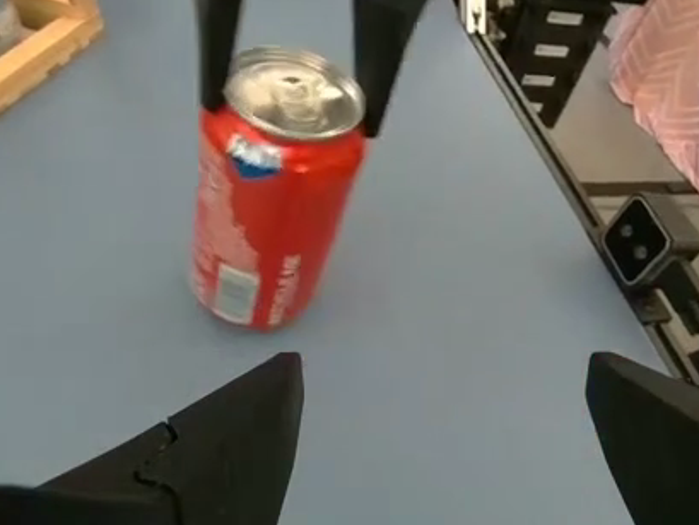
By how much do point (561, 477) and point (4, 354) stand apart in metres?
0.26

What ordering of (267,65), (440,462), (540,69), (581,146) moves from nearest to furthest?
(267,65)
(440,462)
(540,69)
(581,146)

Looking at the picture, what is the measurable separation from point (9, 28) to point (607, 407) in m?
0.42

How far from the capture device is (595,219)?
0.38 meters

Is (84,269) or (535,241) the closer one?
(84,269)

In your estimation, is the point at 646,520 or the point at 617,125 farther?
the point at 617,125

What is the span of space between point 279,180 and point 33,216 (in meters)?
0.17

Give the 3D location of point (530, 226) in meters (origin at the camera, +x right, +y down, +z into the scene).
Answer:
(0.122, -0.024, 0.365)

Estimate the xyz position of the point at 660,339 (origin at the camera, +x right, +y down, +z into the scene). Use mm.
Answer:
(188, 46, 317)

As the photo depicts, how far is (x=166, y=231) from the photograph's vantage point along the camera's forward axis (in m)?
0.32

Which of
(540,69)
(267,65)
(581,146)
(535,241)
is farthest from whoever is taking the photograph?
(581,146)

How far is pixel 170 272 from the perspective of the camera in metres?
0.30

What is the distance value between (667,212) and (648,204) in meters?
0.01

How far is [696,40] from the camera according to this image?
2100 millimetres

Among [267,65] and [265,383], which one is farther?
[267,65]

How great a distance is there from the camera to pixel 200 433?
0.07m

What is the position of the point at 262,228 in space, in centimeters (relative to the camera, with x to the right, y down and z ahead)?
(-3.4, -1.3, 22.4)

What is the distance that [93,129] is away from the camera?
35.9 cm

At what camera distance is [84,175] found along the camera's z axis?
1.093ft

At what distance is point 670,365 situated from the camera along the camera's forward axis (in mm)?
305

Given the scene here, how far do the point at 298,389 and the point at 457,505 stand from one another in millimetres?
169

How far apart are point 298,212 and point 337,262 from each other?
0.330 ft

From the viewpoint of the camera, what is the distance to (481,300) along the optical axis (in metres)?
0.32
